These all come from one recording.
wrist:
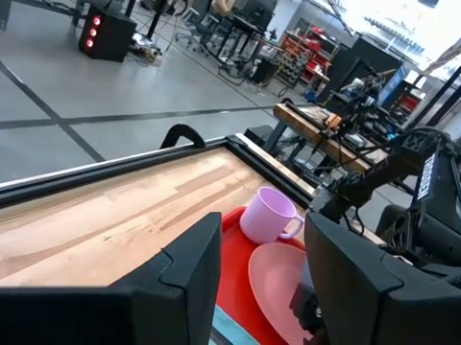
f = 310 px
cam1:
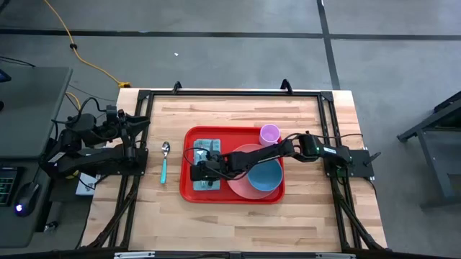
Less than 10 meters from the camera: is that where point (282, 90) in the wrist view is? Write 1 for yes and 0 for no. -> 1
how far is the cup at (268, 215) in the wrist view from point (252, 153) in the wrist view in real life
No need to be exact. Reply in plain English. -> In the real scene, point (252, 153) in the wrist view and the cup at (268, 215) in the wrist view are separated by 0.4 meters, point to point.
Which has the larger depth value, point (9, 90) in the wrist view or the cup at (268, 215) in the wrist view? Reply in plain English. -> When point (9, 90) in the wrist view and the cup at (268, 215) in the wrist view are compared by camera distance, the farther is point (9, 90) in the wrist view.
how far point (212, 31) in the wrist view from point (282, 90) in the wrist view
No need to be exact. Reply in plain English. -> The vector from point (212, 31) in the wrist view to point (282, 90) in the wrist view has a length of 1.6 meters.
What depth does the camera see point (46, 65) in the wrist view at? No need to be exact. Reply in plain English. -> Seen from the camera, point (46, 65) in the wrist view lies at a depth of 2.7 meters.
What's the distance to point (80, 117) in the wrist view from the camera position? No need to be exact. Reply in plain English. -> The camera sees point (80, 117) in the wrist view at a depth of 2.3 meters.
